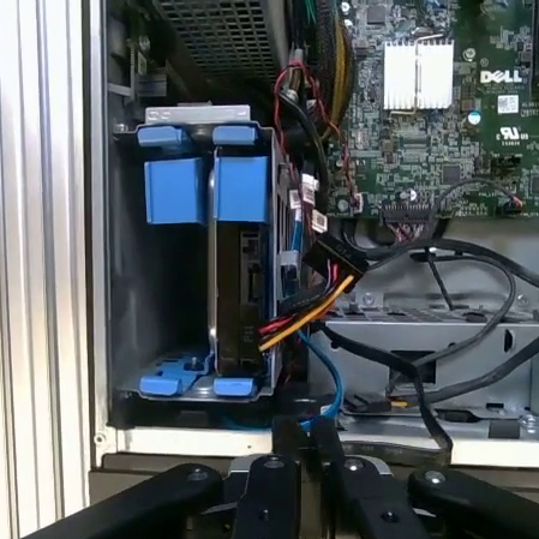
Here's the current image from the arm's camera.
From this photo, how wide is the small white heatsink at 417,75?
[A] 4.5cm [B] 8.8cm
[A] 4.5cm
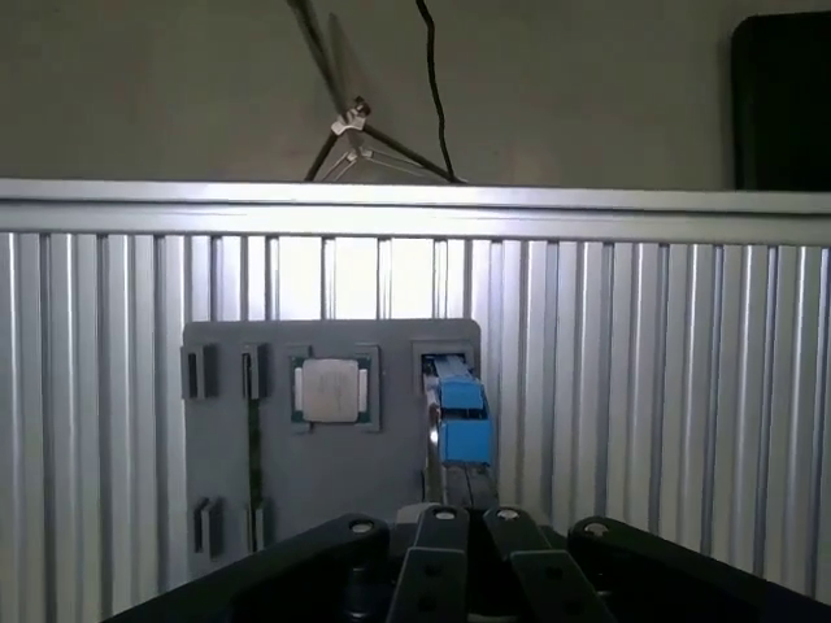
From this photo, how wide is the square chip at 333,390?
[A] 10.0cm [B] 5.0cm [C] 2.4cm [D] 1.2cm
[B] 5.0cm
